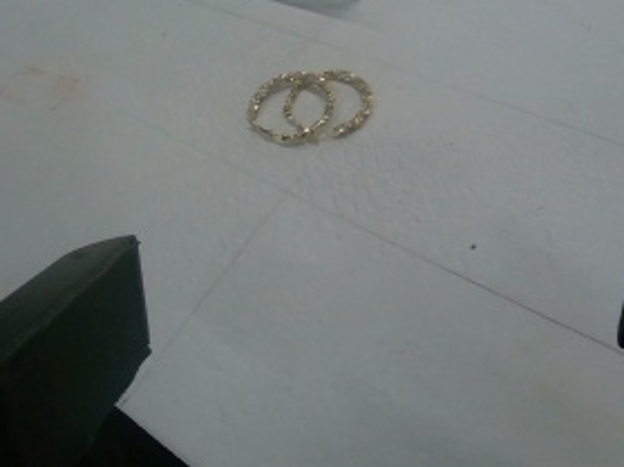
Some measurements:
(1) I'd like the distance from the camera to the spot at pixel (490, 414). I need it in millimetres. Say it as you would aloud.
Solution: One hundred sixty-four millimetres.
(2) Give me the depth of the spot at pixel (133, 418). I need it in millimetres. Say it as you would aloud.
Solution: One hundred eighty-three millimetres.
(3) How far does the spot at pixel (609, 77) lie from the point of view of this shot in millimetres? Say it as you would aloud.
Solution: Two hundred twenty-nine millimetres.
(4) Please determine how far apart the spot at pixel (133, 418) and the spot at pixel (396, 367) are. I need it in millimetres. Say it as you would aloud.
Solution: Ninety-eight millimetres.
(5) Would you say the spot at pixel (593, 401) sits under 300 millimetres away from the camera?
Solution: Yes.
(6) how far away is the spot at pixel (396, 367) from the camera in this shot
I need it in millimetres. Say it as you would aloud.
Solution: One hundred seventy-six millimetres.
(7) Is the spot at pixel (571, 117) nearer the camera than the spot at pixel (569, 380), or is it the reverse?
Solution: The spot at pixel (569, 380).
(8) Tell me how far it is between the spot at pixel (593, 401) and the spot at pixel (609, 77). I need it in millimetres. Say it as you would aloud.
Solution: One hundred fifty-nine millimetres.
